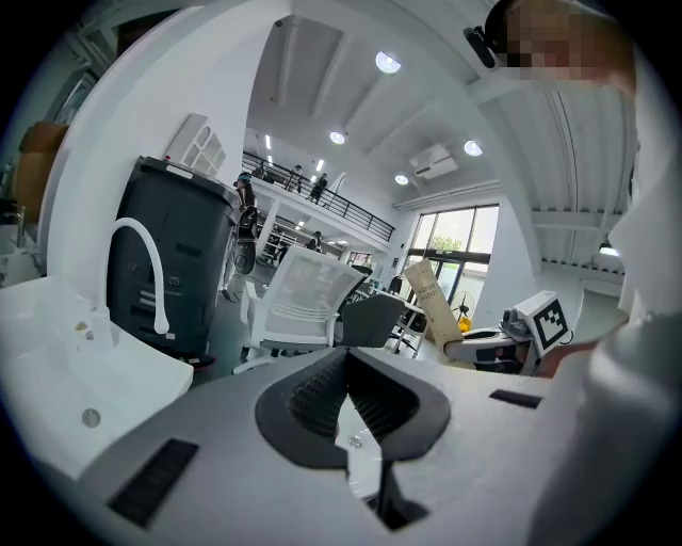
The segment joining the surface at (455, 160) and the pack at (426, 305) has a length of 6.17 m.
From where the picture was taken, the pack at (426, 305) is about 0.24 m away.
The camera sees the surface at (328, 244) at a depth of 7.20 m.
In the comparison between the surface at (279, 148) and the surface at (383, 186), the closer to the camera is the surface at (279, 148).
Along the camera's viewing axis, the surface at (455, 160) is 3.91 m out.
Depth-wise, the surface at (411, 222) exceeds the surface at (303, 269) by 5.64 m.
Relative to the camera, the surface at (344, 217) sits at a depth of 6.19 m.
